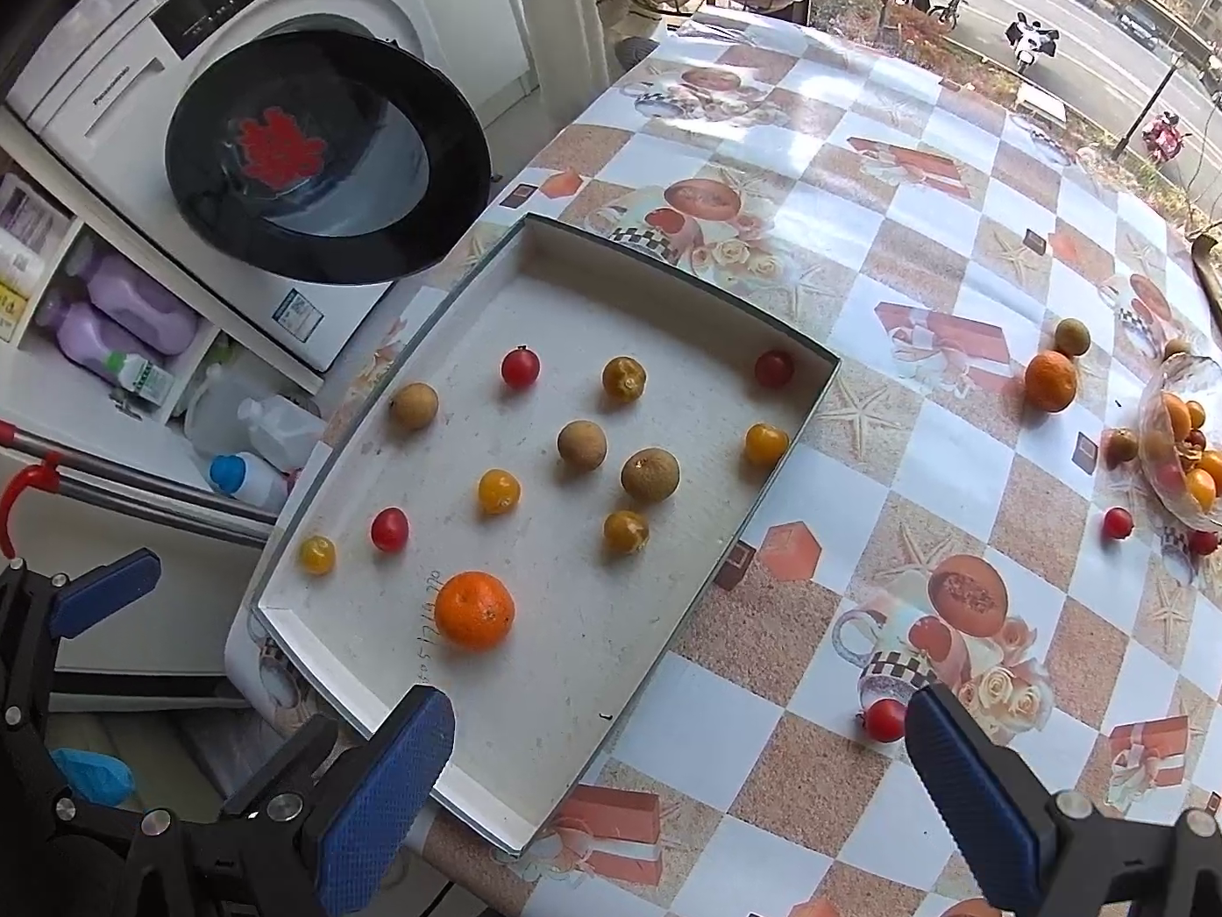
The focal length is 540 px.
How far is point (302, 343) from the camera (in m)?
0.786
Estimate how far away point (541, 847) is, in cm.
24.2
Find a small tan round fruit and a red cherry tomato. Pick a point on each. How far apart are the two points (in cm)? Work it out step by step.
Small tan round fruit: at (649, 474), depth ≈ 24.9 cm
Red cherry tomato: at (391, 526), depth ≈ 25.6 cm
Gap in the image plane ≈ 14.0 cm
Depth gap = 25.6 - 24.9 = 0.7 cm
Total distance = √(gap in the image plane² + depth gap²) = √(14.0² + 0.7²) = 14.0 cm
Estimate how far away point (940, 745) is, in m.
0.093
